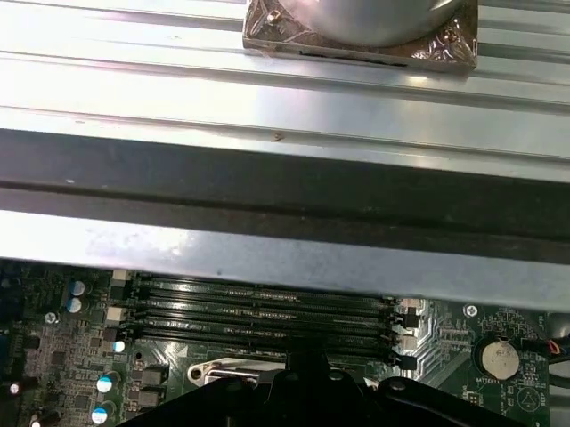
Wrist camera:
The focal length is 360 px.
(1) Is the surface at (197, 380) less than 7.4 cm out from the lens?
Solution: no
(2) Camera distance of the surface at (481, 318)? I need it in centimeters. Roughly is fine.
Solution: Estimated at 19 cm.
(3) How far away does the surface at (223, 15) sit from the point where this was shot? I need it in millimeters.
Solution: 243 mm, roughly.
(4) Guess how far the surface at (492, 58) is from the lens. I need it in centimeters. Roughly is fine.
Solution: Close to 24 cm.
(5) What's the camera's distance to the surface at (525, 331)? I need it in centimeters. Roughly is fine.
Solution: I'd say 19 cm.
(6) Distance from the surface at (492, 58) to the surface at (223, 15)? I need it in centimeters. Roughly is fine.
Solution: 19 cm
